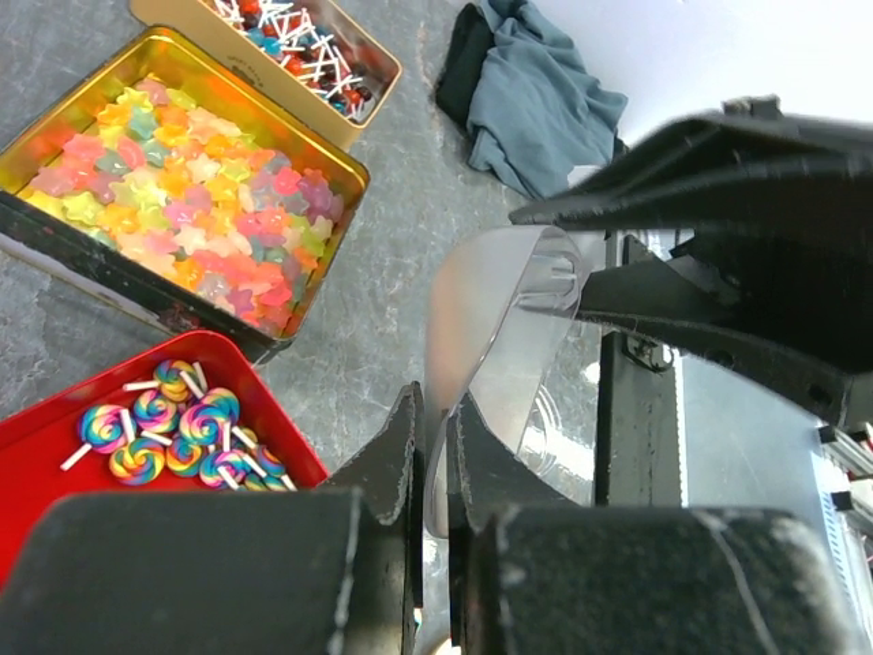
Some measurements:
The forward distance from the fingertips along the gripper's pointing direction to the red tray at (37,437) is 4.8 cm.
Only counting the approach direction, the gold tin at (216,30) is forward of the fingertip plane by 33.6 cm.
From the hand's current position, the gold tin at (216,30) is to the left.
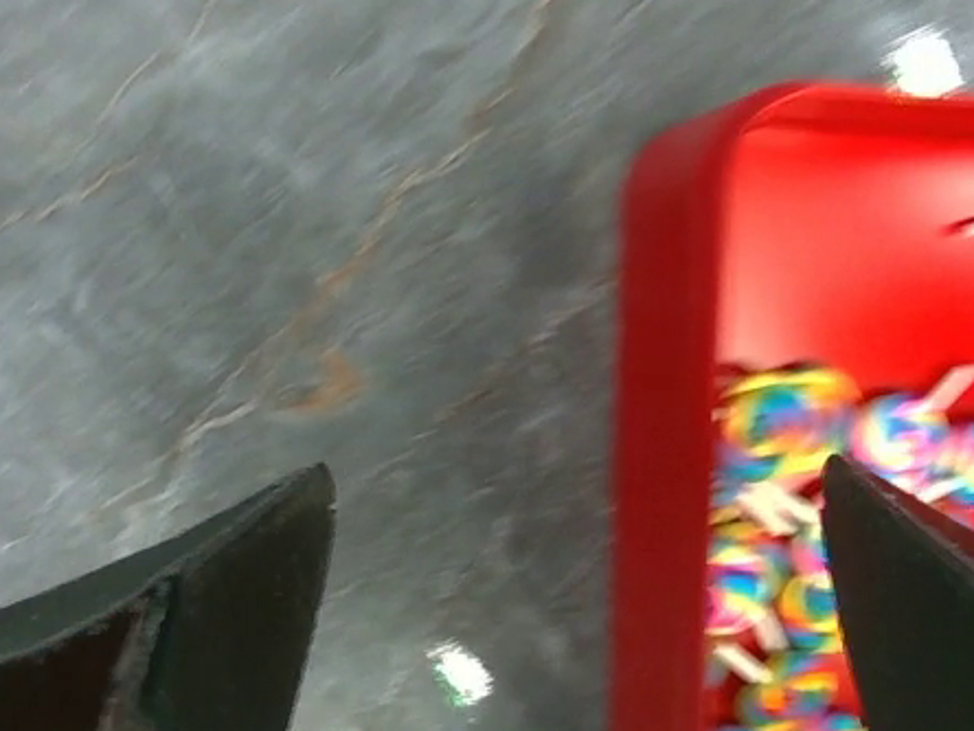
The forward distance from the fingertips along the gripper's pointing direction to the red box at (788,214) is 9.0 cm.
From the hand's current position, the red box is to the right.
